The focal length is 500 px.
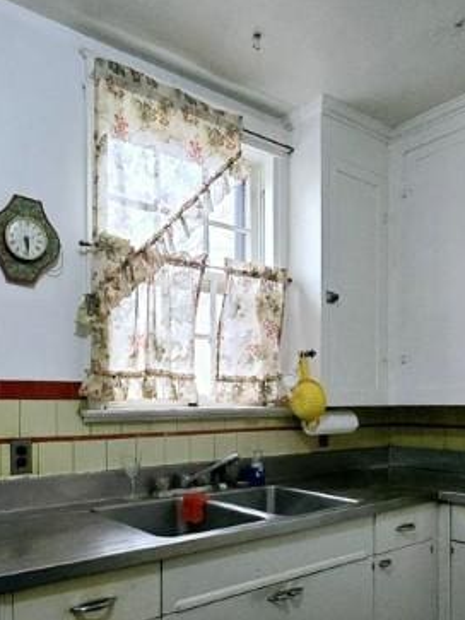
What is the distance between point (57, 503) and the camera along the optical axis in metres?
1.50

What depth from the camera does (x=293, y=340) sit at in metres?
2.33

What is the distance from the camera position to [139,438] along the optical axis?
1793 millimetres

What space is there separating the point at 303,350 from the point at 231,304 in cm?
39

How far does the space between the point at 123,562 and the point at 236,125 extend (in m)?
1.80

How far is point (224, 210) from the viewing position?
235cm

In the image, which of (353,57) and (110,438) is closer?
(110,438)

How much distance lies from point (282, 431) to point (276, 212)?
3.28ft

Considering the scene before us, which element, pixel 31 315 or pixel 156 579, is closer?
pixel 156 579

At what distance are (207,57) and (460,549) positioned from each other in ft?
6.93

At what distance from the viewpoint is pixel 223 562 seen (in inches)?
49.6

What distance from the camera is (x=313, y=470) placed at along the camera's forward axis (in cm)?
234

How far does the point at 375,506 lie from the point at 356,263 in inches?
46.1

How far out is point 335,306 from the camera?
234 cm

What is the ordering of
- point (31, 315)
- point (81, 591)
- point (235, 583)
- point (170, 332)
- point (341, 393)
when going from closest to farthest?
point (81, 591) → point (235, 583) → point (31, 315) → point (170, 332) → point (341, 393)

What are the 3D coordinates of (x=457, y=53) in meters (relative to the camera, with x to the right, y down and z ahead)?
(0.82, -0.91, 2.19)

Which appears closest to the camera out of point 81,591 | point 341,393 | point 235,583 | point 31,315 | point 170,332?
point 81,591

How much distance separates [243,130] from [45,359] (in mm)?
1333

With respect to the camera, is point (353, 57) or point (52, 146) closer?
point (52, 146)

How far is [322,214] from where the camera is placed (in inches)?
92.4

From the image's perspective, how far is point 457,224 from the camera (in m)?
2.45

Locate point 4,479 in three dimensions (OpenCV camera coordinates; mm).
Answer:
(-713, 531, 1425)

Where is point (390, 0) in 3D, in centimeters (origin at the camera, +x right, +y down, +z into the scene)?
(49, -95, 189)
